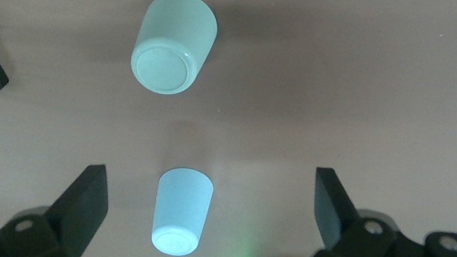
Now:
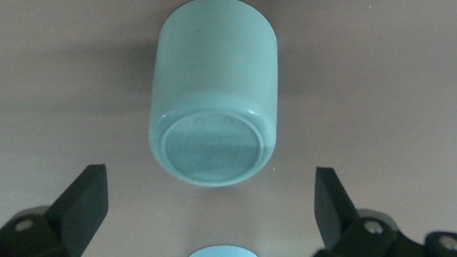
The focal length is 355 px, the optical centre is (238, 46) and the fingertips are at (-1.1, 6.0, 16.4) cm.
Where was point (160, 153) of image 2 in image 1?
[135, 70]
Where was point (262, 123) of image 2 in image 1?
[191, 62]
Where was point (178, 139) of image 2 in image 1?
[145, 63]
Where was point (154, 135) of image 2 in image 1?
[133, 62]
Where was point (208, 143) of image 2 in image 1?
[161, 67]
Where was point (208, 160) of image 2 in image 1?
[160, 77]
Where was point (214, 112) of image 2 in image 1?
[164, 50]
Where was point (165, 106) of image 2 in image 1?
[140, 46]
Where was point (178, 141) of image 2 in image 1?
[145, 64]
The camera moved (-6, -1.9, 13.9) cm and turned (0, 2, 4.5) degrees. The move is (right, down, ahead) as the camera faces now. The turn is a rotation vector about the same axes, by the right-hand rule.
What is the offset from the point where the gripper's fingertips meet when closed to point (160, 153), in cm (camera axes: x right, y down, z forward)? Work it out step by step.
Match in image 1: (135, 70)
Lens distortion: small
With the camera's turn undone = (135, 70) rotated by (0, -2, -4.5) degrees = (124, 79)
Disparity in y = 79 - 153 = -74 px
Pixels from centre = 79 - 46 = 33 px
Depth = (focal length * move down - pixels from centre * move ahead) / disparity = (355 * (-1.9) - 33 * 13.9) / (-74) = (-674.5 - 458.7) / (-74) = -1133.2 / (-74) = 15.3 cm
Right of the camera = (x - centre x) * depth / focal length = (160 - 238) * 15.3 / 355 = -3.4 cm
Down from the camera = (y - centre y) * depth / focal length = (153 - 46) * 15.3 / 355 = 4.6 cm
Offset = (right, down, depth) - fingertips = (-3.4, 4.6, 15.3) - (-1.1, 6.0, 16.4) = (-2.3, -1.4, -1.1) cm
Between the fingers? maybe
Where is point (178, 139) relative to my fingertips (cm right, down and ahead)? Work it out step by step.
Match in image 1: (145, 63)
Lens distortion: small
With the camera's turn undone = (145, 63) rotated by (0, -2, -4.5) degrees = (133, 71)
Disparity in y = 71 - 139 = -68 px
Pixels from centre = 71 - 46 = 25 px
Depth = (focal length * move down - pixels from centre * move ahead) / disparity = (355 * (-1.9) - 25 * 13.9) / (-68) = (-674.5 - 347.5) / (-68) = -1022 / (-68) = 15.0 cm
Right of the camera = (x - centre x) * depth / focal length = (178 - 238) * 15.0 / 355 = -2.5 cm
Down from the camera = (y - centre y) * depth / focal length = (139 - 46) * 15.0 / 355 = 3.9 cm
Offset = (right, down, depth) - fingertips = (-2.5, 3.9, 15.0) - (-1.1, 6.0, 16.4) = (-1.4, -2.1, -1.4) cm
Between the fingers? no
